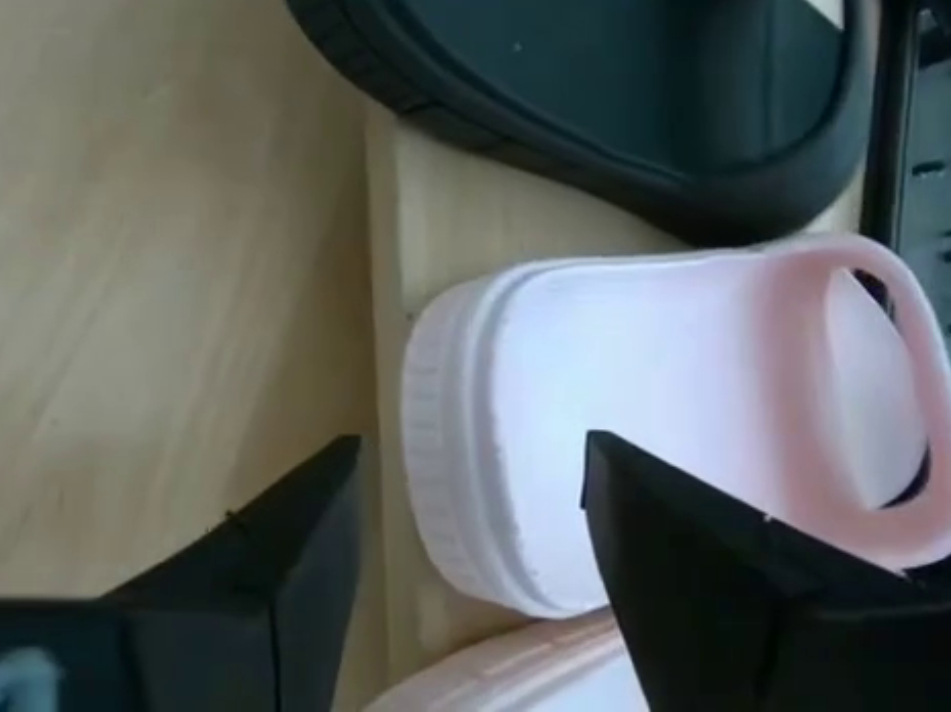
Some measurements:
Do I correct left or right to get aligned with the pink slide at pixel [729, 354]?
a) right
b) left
a
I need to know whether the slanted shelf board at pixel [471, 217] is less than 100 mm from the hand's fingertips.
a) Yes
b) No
a
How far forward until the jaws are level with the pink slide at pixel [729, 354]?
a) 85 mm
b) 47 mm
a
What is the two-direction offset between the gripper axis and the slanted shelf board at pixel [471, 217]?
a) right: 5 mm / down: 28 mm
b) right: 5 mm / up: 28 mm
b
